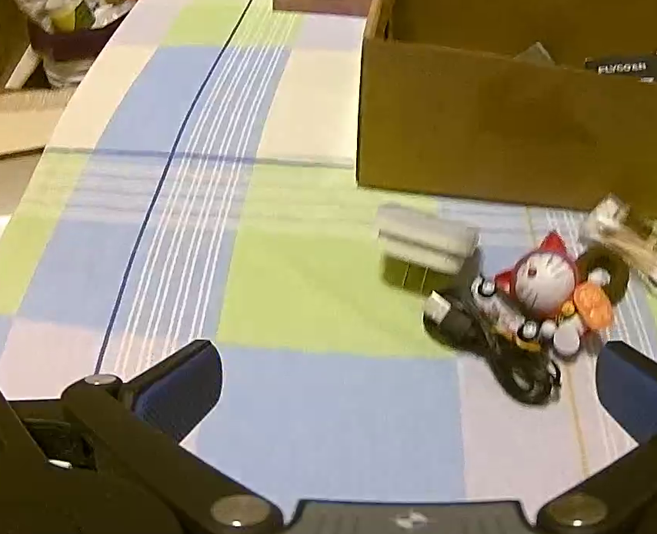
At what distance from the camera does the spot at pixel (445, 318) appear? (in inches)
Measured from the camera, the spot at pixel (445, 318) is 13.2 inches away.
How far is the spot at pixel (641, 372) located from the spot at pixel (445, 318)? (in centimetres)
The spot at pixel (641, 372) and the spot at pixel (445, 318) sit about 22.9 centimetres from each other.
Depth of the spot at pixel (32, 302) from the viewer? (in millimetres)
The estimated depth of the spot at pixel (32, 302) from the camera is 362 millimetres.
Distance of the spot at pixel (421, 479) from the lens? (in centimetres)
The spot at pixel (421, 479) is at a depth of 29.1 centimetres.
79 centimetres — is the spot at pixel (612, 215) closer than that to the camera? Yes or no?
yes
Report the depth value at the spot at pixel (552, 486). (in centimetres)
In this image, the depth of the spot at pixel (552, 486) is roughly 28.4 centimetres.
